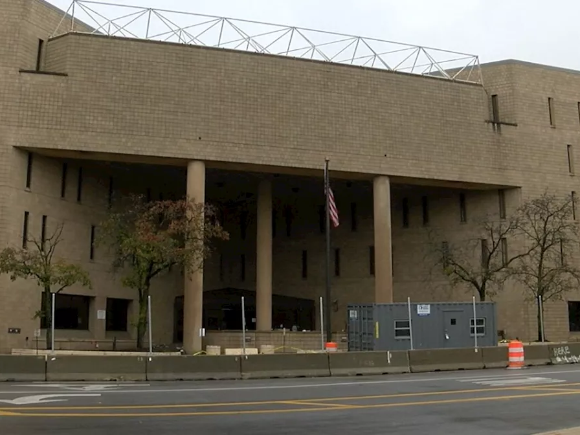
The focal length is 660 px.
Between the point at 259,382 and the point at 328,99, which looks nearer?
the point at 259,382

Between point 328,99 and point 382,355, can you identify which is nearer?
point 382,355

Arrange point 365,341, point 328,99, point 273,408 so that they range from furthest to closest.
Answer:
point 328,99 → point 365,341 → point 273,408

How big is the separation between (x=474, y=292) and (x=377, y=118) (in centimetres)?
1417

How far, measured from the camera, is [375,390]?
58.9ft

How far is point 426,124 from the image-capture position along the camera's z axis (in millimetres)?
42363

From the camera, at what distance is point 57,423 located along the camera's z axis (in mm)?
11242

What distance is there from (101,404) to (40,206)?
24130mm

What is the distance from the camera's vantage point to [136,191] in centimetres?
4574

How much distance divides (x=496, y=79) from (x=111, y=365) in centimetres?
3418

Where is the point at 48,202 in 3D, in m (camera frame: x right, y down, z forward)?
(-13.61, -0.86, 36.68)

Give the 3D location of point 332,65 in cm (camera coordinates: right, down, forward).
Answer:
(260, -939, 4087)

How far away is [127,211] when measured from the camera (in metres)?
37.9

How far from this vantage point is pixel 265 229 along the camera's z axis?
4469cm

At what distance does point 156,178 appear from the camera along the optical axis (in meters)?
45.5

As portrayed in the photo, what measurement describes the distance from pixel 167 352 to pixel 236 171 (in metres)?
12.1

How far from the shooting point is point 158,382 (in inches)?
830

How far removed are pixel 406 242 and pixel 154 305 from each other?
19403 millimetres

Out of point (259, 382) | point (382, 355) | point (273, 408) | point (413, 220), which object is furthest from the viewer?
point (413, 220)

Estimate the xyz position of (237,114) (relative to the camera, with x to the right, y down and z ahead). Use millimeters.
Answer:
(-3016, -5965, 38053)

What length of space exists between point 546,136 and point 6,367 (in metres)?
37.3

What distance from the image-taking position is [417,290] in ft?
160

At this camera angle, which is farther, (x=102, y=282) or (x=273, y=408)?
(x=102, y=282)
